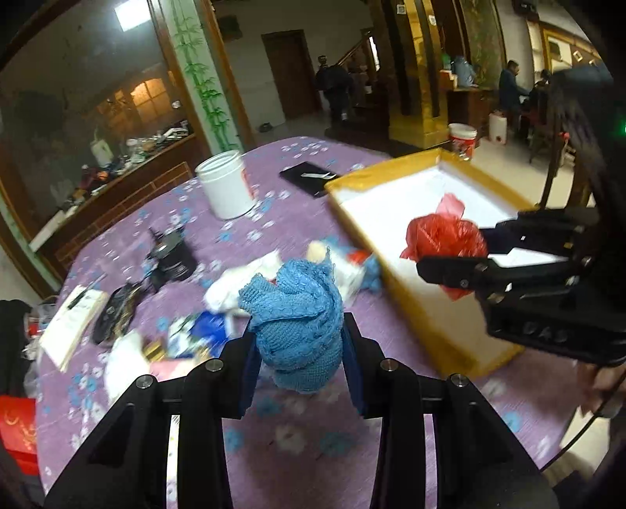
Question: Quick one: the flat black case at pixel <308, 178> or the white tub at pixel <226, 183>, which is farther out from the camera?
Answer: the flat black case

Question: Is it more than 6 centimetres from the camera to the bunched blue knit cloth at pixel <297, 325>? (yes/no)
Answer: yes

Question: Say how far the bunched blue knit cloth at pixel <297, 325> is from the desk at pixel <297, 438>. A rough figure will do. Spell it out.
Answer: thirteen centimetres

